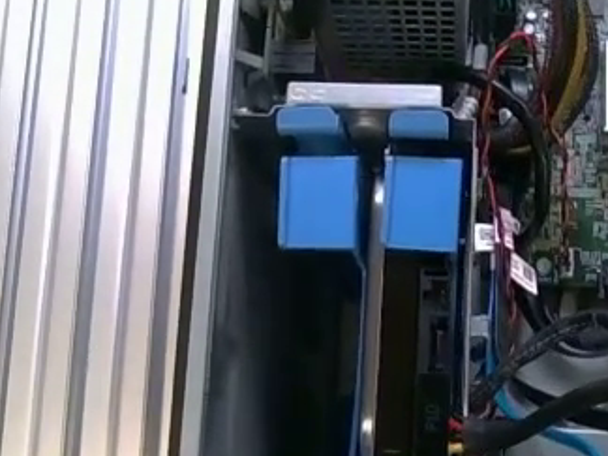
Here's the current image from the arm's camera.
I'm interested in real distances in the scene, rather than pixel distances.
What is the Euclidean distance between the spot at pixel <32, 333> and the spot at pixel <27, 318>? 0.8 centimeters
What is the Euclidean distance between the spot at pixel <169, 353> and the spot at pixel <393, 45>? 17.8 centimeters
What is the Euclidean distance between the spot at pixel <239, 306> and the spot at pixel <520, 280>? 11.7 centimeters
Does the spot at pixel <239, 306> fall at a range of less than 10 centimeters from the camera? Nope
